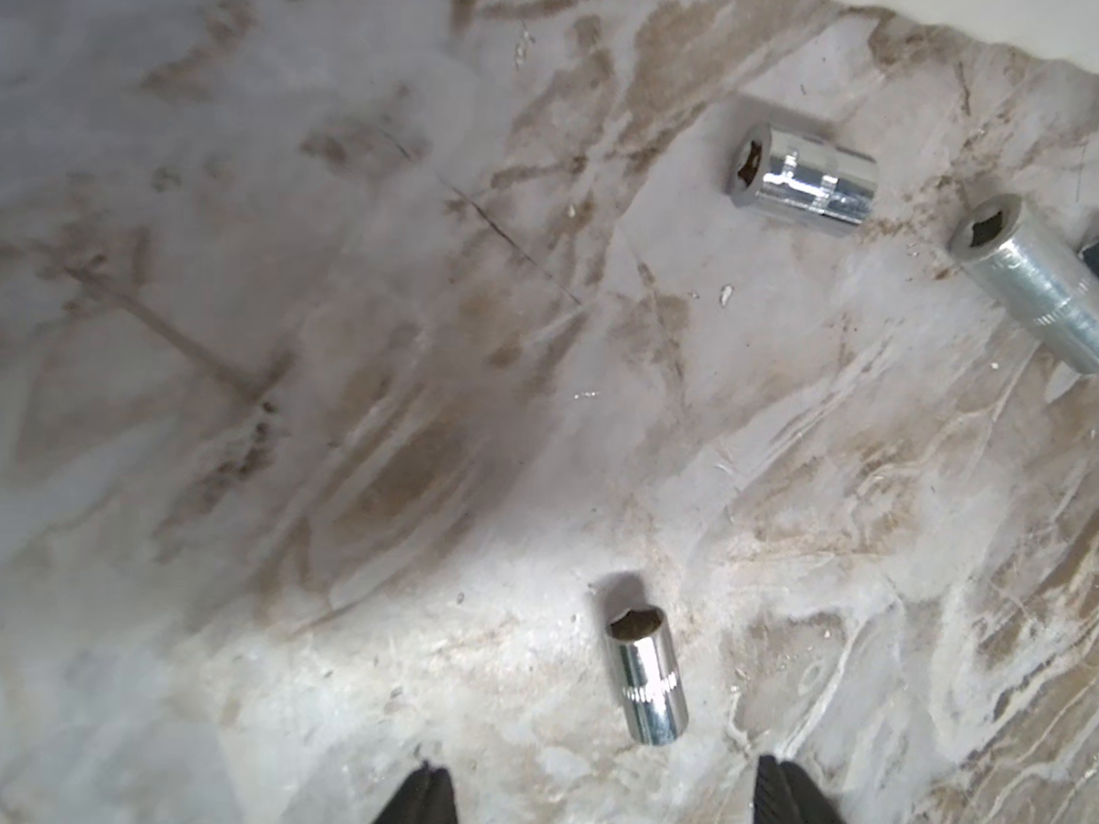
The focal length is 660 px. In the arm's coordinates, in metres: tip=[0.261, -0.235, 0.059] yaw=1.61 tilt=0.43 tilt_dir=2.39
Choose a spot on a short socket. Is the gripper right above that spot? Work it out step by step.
Short socket: pixel (636, 632)
Going straight down, the gripper lands at: (541, 641)
Error right in the picture: about 0.017 m
Error up in the picture: about 0.003 m
Picture right, in the arm's axes = (cos(yaw), sin(yaw)) = (cos(1.61), sin(1.61)) = (-0.039, 0.999)
Picture up, in the arm's axes = (-sin(yaw), cos(yaw)) = (-0.999, -0.039)
Move = error right * picture right + error up * picture up = 0.017 * (-0.039, 0.999) + 0.003 * (-0.999, -0.039) = (-0.004, 0.017) m
New position = tip + move = (0.261, -0.235) + (-0.004, 0.017) = (0.257, -0.218) m
Length of the move = sqrt((-0.004)^2 + 0.017^2) = 0.017 m
Lined up (within 0.02 m)? 0.017 < 0.02, so yes
